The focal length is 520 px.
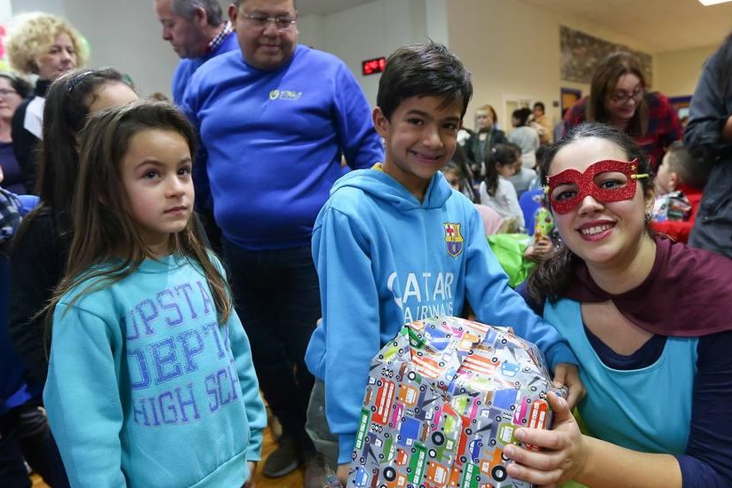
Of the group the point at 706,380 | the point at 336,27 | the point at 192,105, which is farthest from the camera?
the point at 336,27

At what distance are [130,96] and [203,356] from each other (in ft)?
2.35

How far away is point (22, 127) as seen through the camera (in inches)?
88.1

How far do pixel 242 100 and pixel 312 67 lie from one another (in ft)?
1.01

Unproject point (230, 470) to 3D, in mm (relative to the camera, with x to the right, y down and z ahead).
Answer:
(-314, 533, 1229)

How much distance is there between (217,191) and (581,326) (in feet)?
5.04

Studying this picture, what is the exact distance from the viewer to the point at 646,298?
1.08m

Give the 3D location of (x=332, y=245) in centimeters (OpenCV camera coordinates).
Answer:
(-7, 0, 119)

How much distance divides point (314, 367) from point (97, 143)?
70cm

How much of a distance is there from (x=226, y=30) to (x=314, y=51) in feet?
2.24

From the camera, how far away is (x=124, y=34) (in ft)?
24.5

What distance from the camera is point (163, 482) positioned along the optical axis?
1.12 meters

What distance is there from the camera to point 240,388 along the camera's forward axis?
4.34 ft

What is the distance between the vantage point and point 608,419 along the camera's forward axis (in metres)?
1.13

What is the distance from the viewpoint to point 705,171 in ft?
8.55

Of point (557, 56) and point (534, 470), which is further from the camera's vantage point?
point (557, 56)

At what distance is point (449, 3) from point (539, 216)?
6.79 m

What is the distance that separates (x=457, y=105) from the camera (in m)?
1.23

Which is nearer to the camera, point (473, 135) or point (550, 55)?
point (473, 135)

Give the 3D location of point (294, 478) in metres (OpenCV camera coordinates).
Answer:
(-0.33, 1.10, 2.43)

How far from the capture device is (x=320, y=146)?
210 cm

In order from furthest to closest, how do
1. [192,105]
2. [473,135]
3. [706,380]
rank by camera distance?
1. [473,135]
2. [192,105]
3. [706,380]

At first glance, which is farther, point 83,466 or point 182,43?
point 182,43
